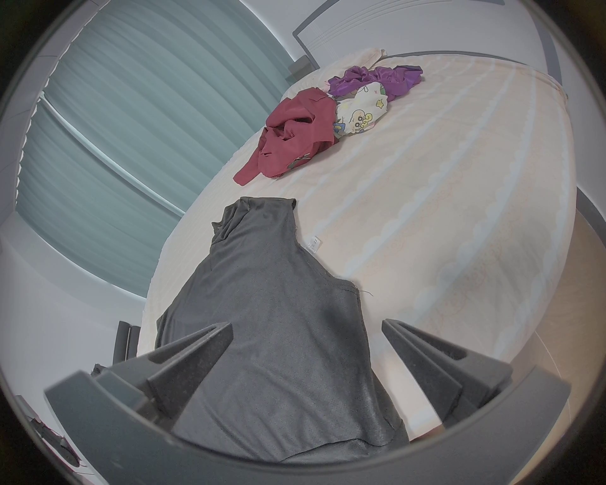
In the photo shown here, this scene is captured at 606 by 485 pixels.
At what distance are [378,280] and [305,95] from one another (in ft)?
1.500

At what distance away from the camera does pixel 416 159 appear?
0.592 feet

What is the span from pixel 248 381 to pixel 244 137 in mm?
1669

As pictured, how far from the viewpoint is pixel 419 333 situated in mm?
63

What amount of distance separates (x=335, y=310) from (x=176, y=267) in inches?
28.00

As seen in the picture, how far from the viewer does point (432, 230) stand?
0.442 feet

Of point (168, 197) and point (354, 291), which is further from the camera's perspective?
point (168, 197)

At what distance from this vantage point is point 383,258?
0.154 m

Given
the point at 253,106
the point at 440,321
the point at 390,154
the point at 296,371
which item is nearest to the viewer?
the point at 440,321

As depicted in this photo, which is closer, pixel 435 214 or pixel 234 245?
pixel 435 214

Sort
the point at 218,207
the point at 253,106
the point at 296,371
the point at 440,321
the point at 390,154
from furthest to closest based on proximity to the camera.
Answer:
the point at 253,106 > the point at 218,207 > the point at 390,154 > the point at 296,371 > the point at 440,321

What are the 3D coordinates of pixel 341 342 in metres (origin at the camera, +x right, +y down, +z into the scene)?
(0.035, 0.090, 0.131)

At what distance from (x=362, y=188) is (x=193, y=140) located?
1587mm

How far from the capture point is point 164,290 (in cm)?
56.6

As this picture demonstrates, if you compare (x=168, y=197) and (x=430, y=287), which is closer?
(x=430, y=287)

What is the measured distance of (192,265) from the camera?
18.24 inches

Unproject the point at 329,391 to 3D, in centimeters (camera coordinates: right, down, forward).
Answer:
(2.4, 13.0, 11.2)

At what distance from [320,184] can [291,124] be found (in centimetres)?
18.7

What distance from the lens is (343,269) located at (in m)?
0.174

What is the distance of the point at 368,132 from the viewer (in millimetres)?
262

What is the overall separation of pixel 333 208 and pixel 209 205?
68.5 cm

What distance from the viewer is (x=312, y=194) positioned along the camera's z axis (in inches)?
10.55

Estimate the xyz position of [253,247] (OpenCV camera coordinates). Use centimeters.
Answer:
(-8.5, 0.7, 28.3)
